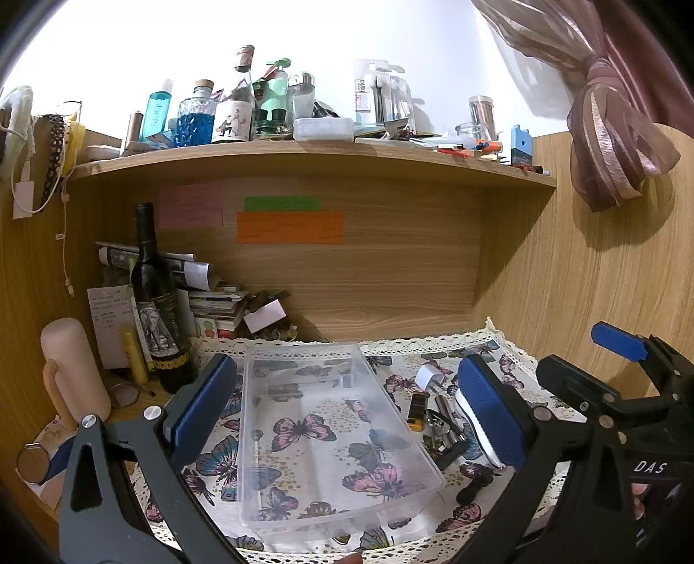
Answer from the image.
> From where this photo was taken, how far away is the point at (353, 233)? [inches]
20.2
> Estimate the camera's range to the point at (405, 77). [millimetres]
452
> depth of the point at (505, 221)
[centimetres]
46.4
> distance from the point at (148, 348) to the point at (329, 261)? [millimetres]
366
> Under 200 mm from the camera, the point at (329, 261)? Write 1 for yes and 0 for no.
0
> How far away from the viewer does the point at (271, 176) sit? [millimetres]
457
